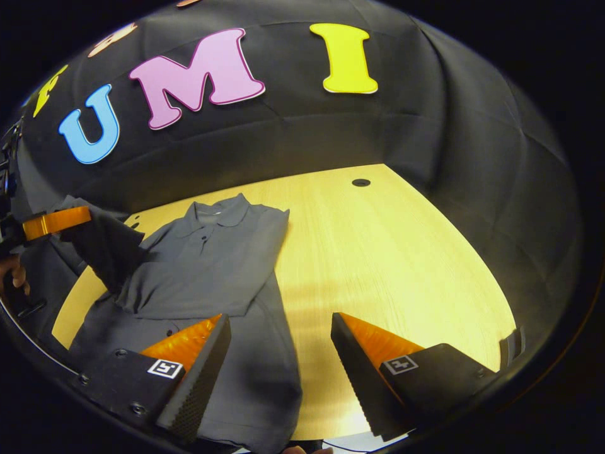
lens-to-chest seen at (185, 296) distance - 29 centimetres
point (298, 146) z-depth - 58 centimetres
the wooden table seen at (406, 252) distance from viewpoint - 33 centimetres
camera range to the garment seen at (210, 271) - 33 centimetres
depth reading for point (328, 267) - 33 centimetres
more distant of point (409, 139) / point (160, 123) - point (409, 139)
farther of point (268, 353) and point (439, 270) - point (439, 270)
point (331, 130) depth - 55 centimetres
